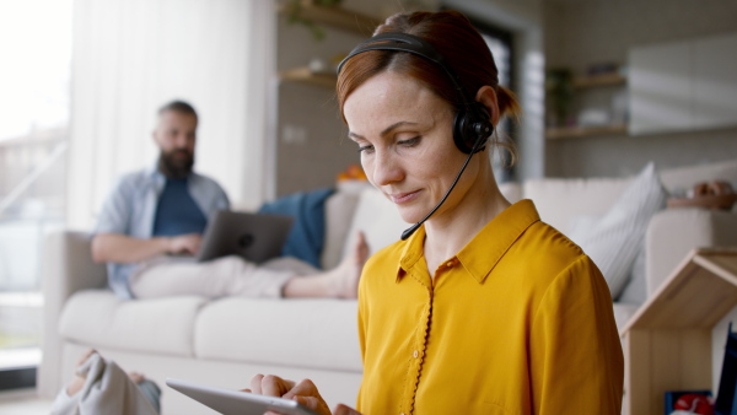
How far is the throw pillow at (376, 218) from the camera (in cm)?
281.6
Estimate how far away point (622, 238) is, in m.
1.828
